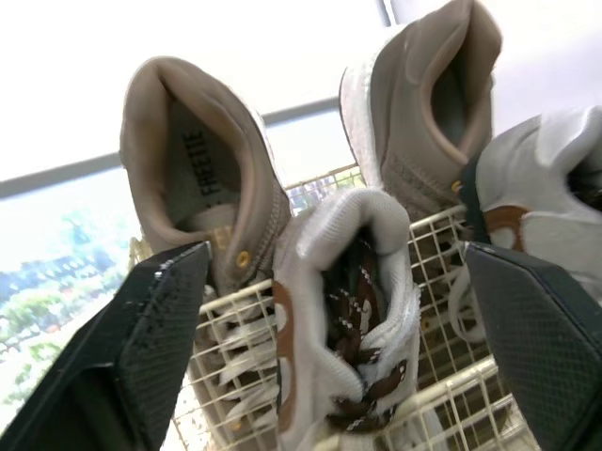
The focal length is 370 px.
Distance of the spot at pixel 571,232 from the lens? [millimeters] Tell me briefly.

I'd estimate 135mm.

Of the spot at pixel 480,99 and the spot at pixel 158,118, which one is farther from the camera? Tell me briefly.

That would be the spot at pixel 480,99.

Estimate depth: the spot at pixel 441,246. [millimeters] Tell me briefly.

About 193mm.

